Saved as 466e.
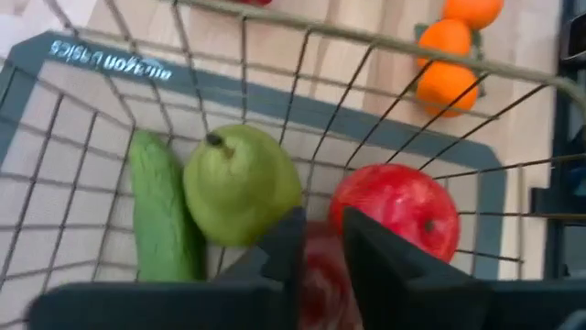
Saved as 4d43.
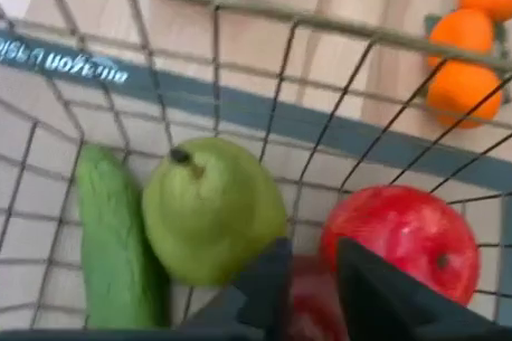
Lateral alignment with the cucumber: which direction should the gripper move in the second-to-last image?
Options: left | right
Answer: left
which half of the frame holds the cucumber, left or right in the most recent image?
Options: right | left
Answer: left
